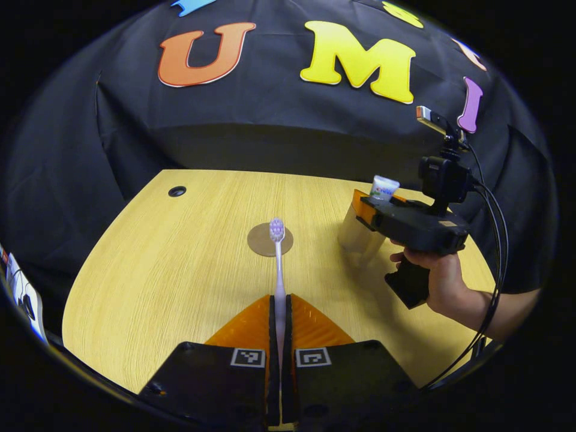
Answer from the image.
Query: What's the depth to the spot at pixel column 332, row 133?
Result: ~52.7 cm
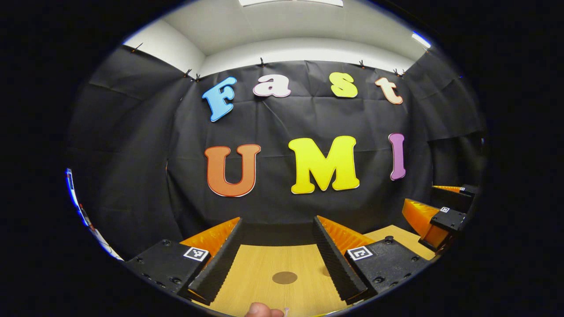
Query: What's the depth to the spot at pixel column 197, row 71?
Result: ~91.6 cm
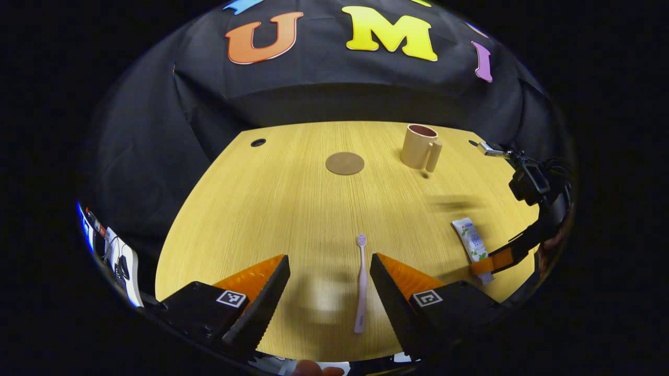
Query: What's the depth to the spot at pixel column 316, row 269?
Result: ~21.7 cm
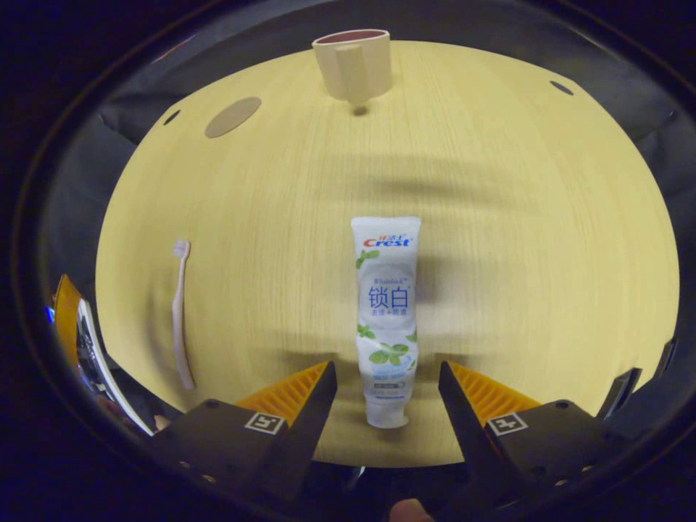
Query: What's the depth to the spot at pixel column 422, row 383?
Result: ~13.8 cm
